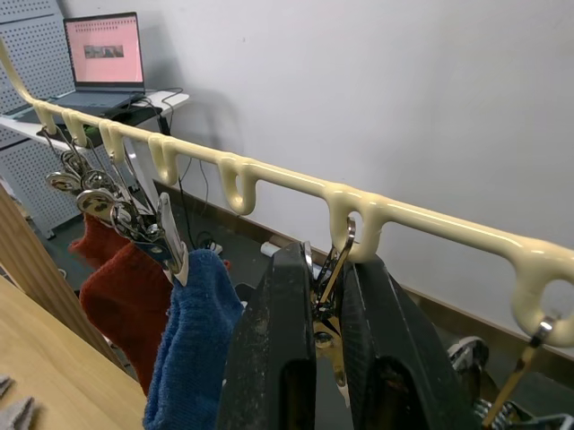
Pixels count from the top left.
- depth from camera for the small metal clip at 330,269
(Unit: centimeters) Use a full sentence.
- Looking through the camera, the small metal clip at 330,269 is about 9.1 cm away.
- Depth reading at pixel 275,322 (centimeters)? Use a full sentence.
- The z-distance from the camera to pixel 275,322 is 6.6 cm.
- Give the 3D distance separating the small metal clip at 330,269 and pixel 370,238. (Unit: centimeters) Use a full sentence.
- The distance separating the small metal clip at 330,269 and pixel 370,238 is roughly 1.4 cm.
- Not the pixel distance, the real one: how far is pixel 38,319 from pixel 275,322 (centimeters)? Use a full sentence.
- The distance from pixel 38,319 to pixel 275,322 is 49.0 cm.
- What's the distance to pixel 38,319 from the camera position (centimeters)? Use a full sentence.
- The distance between the lens and pixel 38,319 is 43.1 cm.
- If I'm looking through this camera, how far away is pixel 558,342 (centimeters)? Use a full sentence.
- Looking through the camera, pixel 558,342 is about 6.6 cm away.
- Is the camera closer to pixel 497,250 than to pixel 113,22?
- Yes
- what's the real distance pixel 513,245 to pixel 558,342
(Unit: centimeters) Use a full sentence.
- The real-world distance between pixel 513,245 and pixel 558,342 is approximately 2.0 cm.
